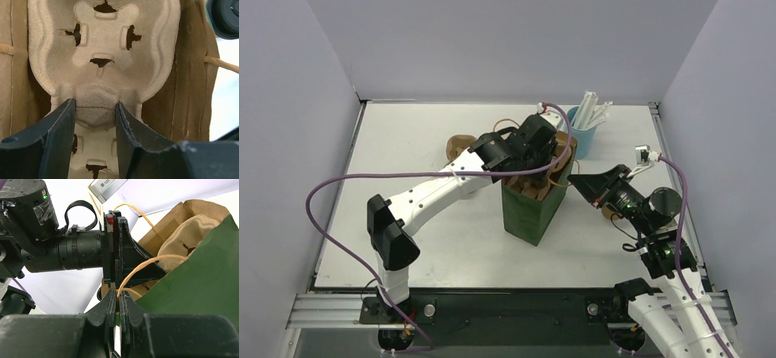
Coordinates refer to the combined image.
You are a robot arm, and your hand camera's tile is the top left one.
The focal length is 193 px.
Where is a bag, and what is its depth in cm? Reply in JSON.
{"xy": [4, 61], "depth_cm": 12.6}
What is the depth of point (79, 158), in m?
0.166
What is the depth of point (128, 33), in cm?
16.4
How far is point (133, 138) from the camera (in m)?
0.077
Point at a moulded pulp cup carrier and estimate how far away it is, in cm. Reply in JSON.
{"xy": [102, 31], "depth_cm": 16.5}
